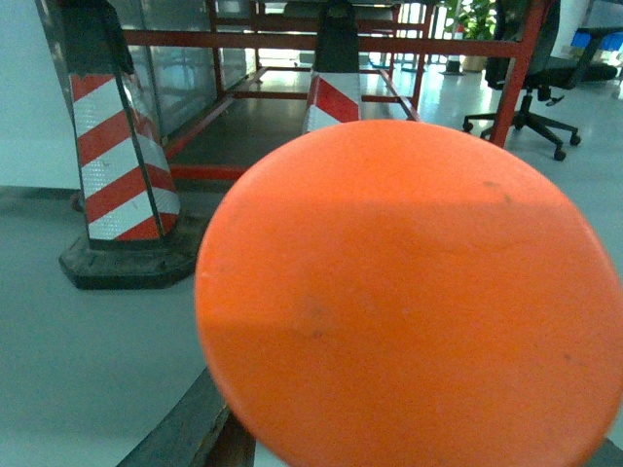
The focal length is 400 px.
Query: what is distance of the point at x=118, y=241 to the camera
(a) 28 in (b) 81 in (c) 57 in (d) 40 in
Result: (d)
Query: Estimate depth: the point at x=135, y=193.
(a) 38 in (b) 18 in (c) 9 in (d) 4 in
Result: (a)
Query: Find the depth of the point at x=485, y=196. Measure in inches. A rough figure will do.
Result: 3 in.
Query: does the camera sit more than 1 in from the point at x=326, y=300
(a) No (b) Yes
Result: (b)
